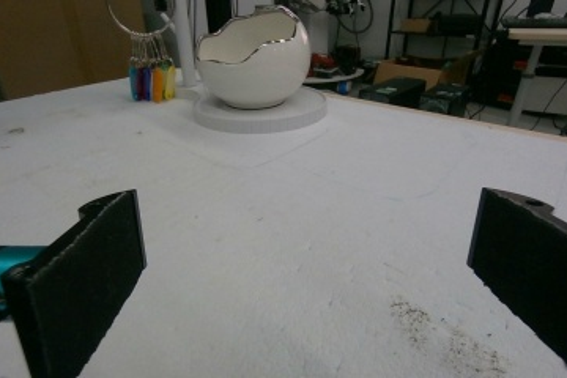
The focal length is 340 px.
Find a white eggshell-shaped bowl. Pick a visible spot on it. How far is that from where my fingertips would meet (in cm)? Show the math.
Where the fingertips would meet: pixel (296, 208), depth ≈ 11.2 cm
White eggshell-shaped bowl: pixel (254, 55), depth ≈ 34.4 cm
Forward = object depth - fingertip depth = 34.4 - 11.2 = 23.2 cm
Right of the fingertips ≈ -2.4 cm
Down from the fingertips ≈ -14.0 cm
Distance = sqrt(forward^2 + right^2 + down^2) = sqrt(23.2^2 + (-2.4)^2 + (-14.0)^2) = 27.2 cm
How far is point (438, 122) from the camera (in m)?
0.378
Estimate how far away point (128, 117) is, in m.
0.438
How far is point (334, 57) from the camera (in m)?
3.246
